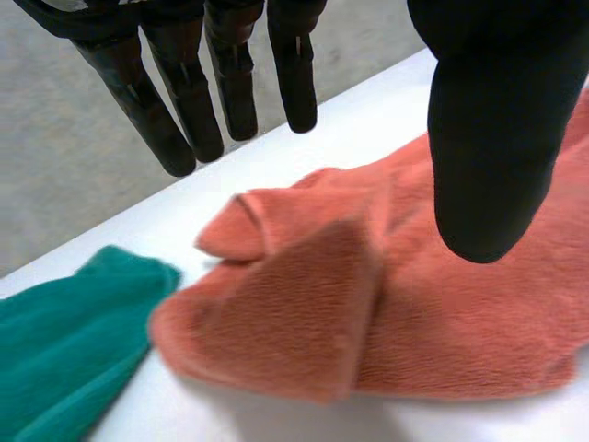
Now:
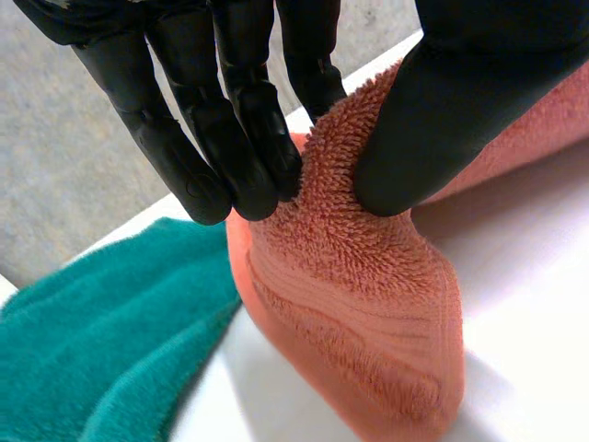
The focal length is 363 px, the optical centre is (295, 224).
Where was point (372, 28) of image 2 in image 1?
[335, 66]
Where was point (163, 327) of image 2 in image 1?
[73, 379]
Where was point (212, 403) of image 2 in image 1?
out of view
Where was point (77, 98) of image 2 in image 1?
[40, 115]
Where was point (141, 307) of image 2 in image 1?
[58, 356]
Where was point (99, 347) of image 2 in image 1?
[12, 397]
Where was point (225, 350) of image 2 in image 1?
[121, 405]
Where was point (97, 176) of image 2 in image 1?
[56, 188]
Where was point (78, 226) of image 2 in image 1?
[34, 234]
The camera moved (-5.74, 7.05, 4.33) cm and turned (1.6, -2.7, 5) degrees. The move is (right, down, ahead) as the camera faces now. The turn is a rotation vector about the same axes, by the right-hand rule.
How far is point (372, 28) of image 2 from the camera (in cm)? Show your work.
Match in image 1: (335, 66)
Lens distortion: small
Corrected for the turn = (335, 66) rotated by (-1.6, 2.7, -5) degrees = (338, 74)
Parallax in y = 74 - 28 = 46 px
Pixels from centre = 74 - 224 = -150 px
Depth = (focal length * move down - pixels from centre * move ahead) / parallax = (363 * 7.05 - (-150) * 4.33) / 46 = (2559.15 - (-649.5)) / 46 = 3208.65 / 46 = 69.8 cm
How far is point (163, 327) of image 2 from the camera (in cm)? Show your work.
Match in image 1: (73, 379)
Lens distortion: small
Corrected for the turn = (73, 379) rotated by (-1.6, 2.7, -5) degrees = (108, 405)
Parallax in y = 405 - 327 = 78 px
Pixels from centre = 405 - 224 = 181 px
Depth = (focal length * move down - pixels from centre * move ahead) / parallax = (363 * 7.05 - 181 * 4.33) / 78 = (2559.15 - 783.73) / 78 = 1775.42 / 78 = 22.8 cm
